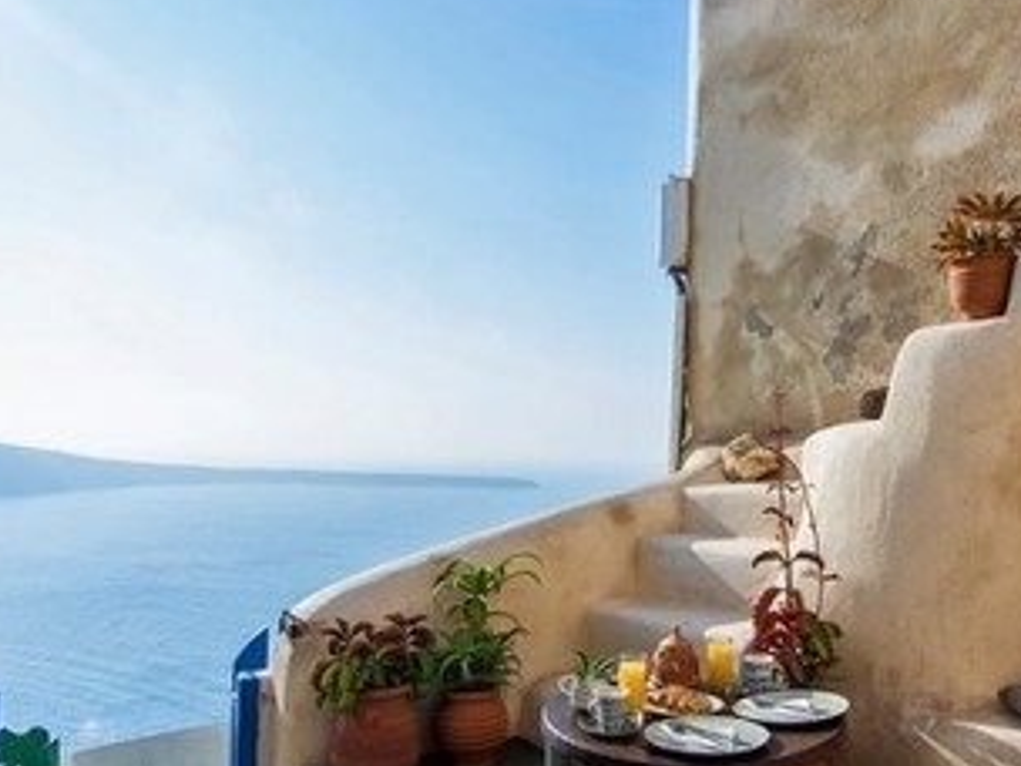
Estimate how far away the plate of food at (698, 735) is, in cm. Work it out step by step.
Edge pixels: (642, 738), (771, 738)
True size ~ 33.0 cm
Size in pixels = 771 - 642 = 129 px
Focal length ~ 870 px
Distance from the camera = focal length * true size / size in pixels = 870 * 33.0 / 129 = 222.6 cm
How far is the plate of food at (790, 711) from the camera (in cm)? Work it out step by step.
Edge pixels: (731, 706), (848, 709)
True size ~ 32.7 cm
Size in pixels = sqrt((848 - 731)**2 + (709 - 706)**2) = 117 px
Distance from the camera = focal length * true size / size in pixels = 870 * 32.7 / 117 = 243.2 cm
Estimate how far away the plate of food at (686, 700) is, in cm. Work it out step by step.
Edge pixels: (646, 700), (723, 700)
True size ~ 21.8 cm
Size in pixels = 723 - 646 = 77 px
Distance from the camera = focal length * true size / size in pixels = 870 * 21.8 / 77 = 246.3 cm
